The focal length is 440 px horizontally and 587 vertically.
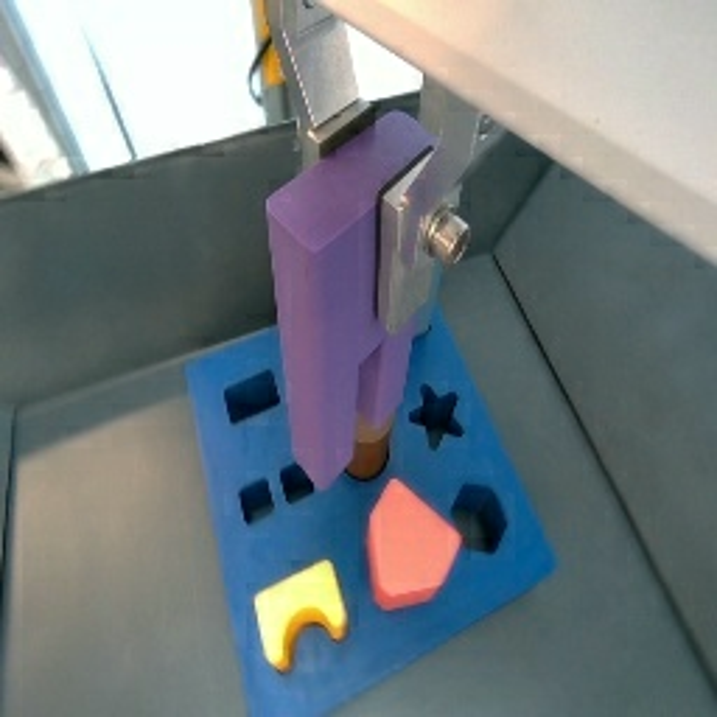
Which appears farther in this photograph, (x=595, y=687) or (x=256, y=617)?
(x=595, y=687)

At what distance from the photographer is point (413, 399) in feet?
1.214

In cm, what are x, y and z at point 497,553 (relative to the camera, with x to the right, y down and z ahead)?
(10.8, 10.8, 32.1)

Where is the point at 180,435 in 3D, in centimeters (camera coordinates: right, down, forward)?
(-15.7, 5.4, 40.5)

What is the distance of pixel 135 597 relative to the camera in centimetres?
34.9

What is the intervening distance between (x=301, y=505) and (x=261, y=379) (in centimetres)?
9.6

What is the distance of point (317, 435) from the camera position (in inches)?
6.41

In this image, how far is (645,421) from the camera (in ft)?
1.237

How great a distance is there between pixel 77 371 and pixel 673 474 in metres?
0.533

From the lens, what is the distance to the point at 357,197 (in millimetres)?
119

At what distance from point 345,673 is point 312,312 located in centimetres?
23.3

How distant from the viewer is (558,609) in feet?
1.159

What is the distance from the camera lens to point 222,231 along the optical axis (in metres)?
0.389

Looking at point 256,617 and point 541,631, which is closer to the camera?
point 256,617

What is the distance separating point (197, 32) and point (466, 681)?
464 millimetres

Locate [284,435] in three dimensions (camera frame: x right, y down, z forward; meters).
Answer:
(-0.053, 0.047, 0.355)

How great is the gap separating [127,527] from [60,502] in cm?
6.4

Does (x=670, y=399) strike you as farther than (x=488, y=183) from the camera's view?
No

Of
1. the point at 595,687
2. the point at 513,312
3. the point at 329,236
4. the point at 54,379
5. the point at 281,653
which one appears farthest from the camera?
the point at 513,312

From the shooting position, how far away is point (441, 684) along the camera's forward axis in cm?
33.0

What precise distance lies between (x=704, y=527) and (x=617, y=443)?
0.076 metres

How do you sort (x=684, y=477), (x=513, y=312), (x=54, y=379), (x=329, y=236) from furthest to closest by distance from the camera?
(x=513, y=312)
(x=54, y=379)
(x=684, y=477)
(x=329, y=236)

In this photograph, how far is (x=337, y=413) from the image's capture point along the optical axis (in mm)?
162
